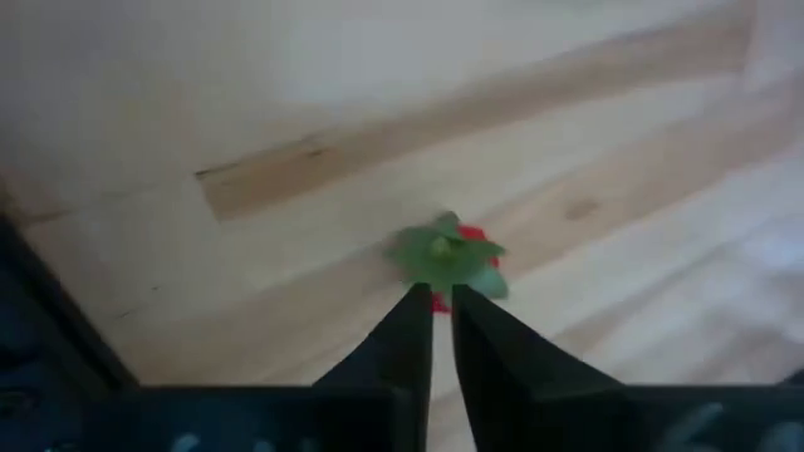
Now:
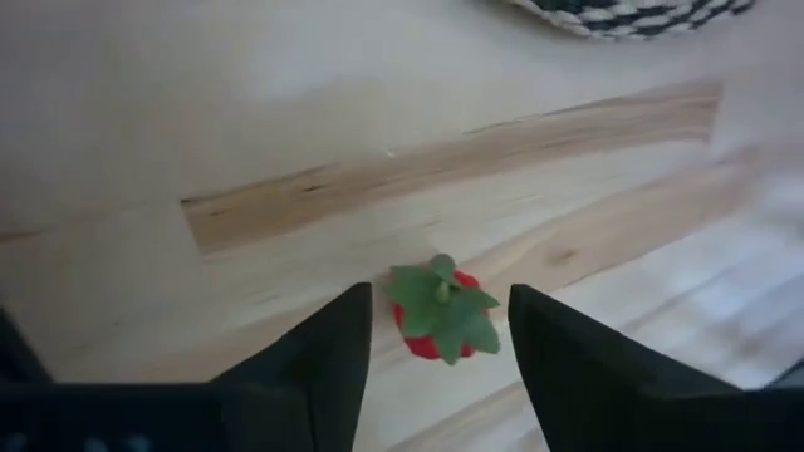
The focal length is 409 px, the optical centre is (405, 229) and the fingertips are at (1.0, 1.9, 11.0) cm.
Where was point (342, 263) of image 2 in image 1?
[354, 224]
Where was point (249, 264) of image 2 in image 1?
[265, 229]
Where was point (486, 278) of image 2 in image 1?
[500, 235]
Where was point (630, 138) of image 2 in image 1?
[646, 77]
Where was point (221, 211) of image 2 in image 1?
[233, 180]
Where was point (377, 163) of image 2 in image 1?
[375, 124]
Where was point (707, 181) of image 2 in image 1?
[744, 117]
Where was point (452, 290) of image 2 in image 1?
[454, 244]
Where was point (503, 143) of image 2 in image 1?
[503, 94]
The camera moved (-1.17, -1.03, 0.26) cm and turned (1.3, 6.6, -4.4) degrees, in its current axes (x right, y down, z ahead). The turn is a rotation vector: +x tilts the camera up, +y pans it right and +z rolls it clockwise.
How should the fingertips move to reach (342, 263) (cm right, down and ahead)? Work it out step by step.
Same point in image 1: (354, 224)
Lens distortion: small
Corrected for the turn = (354, 224) rotated by (-1.3, -6.6, 4.4) degrees = (305, 227)
Shift in x = 305 - 342 = -37 px
Pixels from centre = 305 - 405 = -100 px
Depth = (focal length * move right - pixels from centre * move ahead) / shift = (409 * (-1.17) - (-100) * 0.26) / (-37) = (-478.53 - (-26)) / (-37) = -452.53 / (-37) = 12.2 cm
Right of the camera = (x - centre x) * depth / focal length = (342 - 405) * 12.2 / 409 = -1.9 cm
Down from the camera = (y - centre y) * depth / focal length = (263 - 229) * 12.2 / 409 = 1.0 cm
From the fingertips = (right, down, depth) - fingertips = (-1.9, 1.0, 12.2) - (1.0, 1.9, 11.0) = (-2.9, -0.9, 1.2) cm
Between the fingers? maybe
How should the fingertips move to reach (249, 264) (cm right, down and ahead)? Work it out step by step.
Same point in image 1: (265, 229)
Lens distortion: small
Corrected for the turn = (265, 229) rotated by (-1.3, -6.6, 4.4) degrees = (210, 225)
Shift in x = 210 - 249 = -39 px
Pixels from centre = 210 - 405 = -195 px
Depth = (focal length * move right - pixels from centre * move ahead) / shift = (409 * (-1.17) - (-195) * 0.26) / (-39) = (-478.53 - (-50.7)) / (-39) = -427.83 / (-39) = 11.0 cm
Right of the camera = (x - centre x) * depth / focal length = (249 - 405) * 11.0 / 409 = -4.2 cm
Down from the camera = (y - centre y) * depth / focal length = (264 - 229) * 11.0 / 409 = 0.9 cm
From the fingertips = (right, down, depth) - fingertips = (-4.2, 0.9, 11.0) - (1.0, 1.9, 11.0) = (-5.2, -1.0, 0.0) cm
Between the fingers? no
